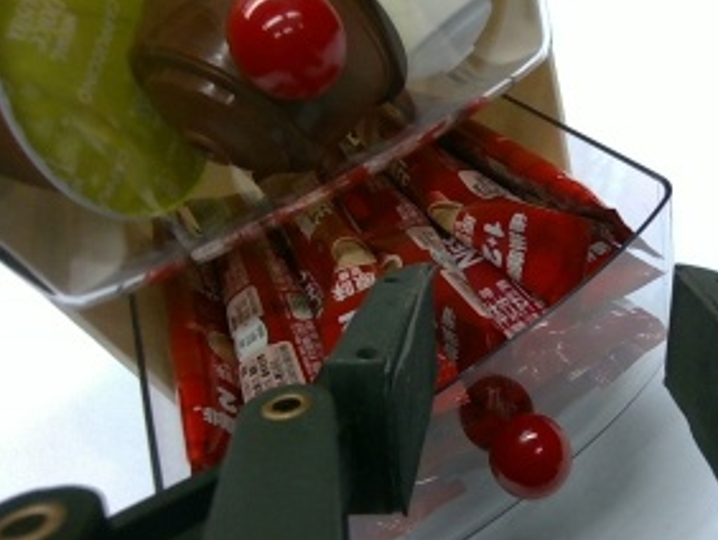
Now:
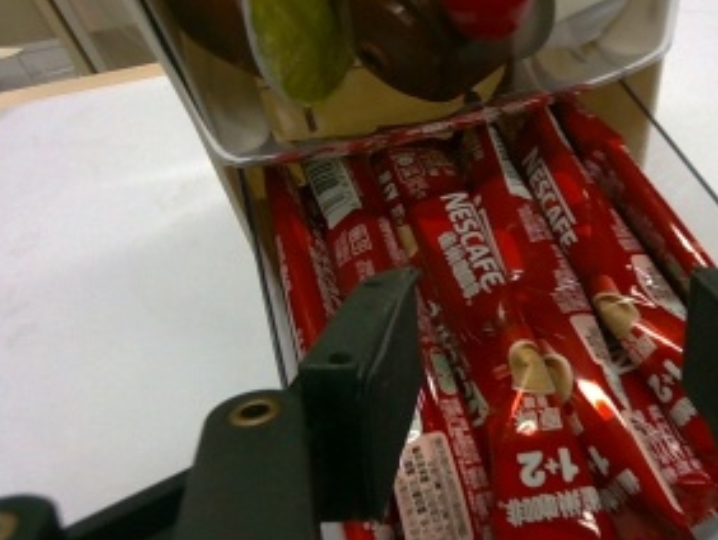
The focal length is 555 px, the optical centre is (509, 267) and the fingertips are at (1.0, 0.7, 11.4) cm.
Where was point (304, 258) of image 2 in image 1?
[198, 365]
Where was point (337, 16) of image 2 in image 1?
[157, 108]
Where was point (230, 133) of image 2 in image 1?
[79, 272]
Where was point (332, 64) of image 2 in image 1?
[175, 162]
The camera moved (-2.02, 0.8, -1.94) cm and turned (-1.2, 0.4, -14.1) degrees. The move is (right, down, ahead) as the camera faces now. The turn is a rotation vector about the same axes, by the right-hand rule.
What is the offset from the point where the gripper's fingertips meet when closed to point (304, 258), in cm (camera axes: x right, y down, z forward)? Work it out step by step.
In image 1: (198, 365)
Lens distortion: small
With the camera's turn undone = (198, 365) rotated by (1.2, -0.4, 14.1) degrees = (180, 274)
Shift in x = 180 − 304 = -124 px
Pixels from centre = 180 − 509 = -329 px
Depth = (focal length × move right − pixels from centre × move ahead) / shift = (555 × (-2.02) − (-329) × (-1.94)) / (-124) = (-1121.1 − 638.26) / (-124) = -1759.36 / (-124) = 14.2 cm
Right of the camera = (x − centre x) × depth / focal length = (304 − 509) × 14.2 / 555 = -5.2 cm
Down from the camera = (y − centre y) × depth / focal length = (258 − 267) × 14.2 / 555 = -0.2 cm
Offset = (right, down, depth) − fingertips = (-5.2, -0.2, 14.2) − (1.0, 0.7, 11.4) = (-6.2, -0.9, 2.8) cm
Between the fingers? no
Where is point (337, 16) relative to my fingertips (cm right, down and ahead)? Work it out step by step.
In image 1: (157, 108)
Lens distortion: small
With the camera's turn undone = (157, 108) rotated by (1.2, -0.4, 14.1) degrees = (200, 12)
Shift in x = 200 − 337 = -137 px
Pixels from centre = 200 − 509 = -309 px
Depth = (focal length × move right − pixels from centre × move ahead) / shift = (555 × (-2.02) − (-309) × (-1.94)) / (-137) = (-1121.1 − 599.46) / (-137) = -1720.56 / (-137) = 12.6 cm
Right of the camera = (x − centre x) × depth / focal length = (337 − 509) × 12.6 / 555 = -3.9 cm
Down from the camera = (y − centre y) × depth / focal length = (16 − 267) × 12.6 / 555 = -5.7 cm
Offset = (right, down, depth) − fingertips = (-3.9, -5.7, 12.6) − (1.0, 0.7, 11.4) = (-4.9, -6.4, 1.2) cm
Between the fingers? no
